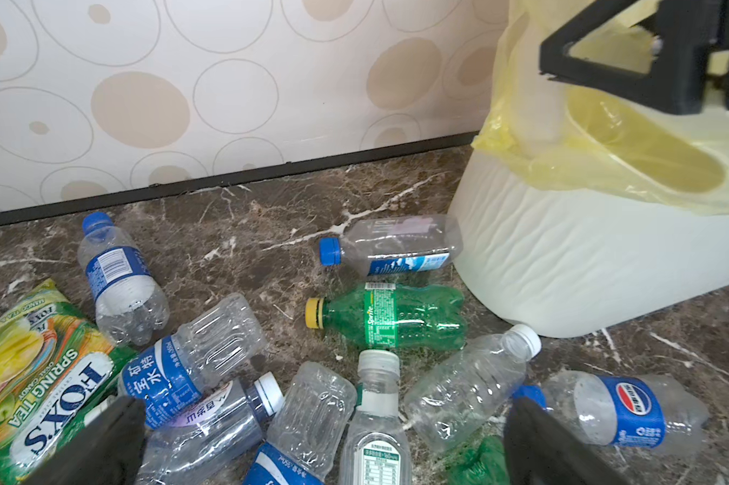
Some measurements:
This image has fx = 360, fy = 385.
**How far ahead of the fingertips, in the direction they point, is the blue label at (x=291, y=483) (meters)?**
0.10

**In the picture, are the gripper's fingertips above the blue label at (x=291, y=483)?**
yep

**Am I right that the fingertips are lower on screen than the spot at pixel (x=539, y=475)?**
nope

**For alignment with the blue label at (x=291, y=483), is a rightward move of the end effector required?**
nope

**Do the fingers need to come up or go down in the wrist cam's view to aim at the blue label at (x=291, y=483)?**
down

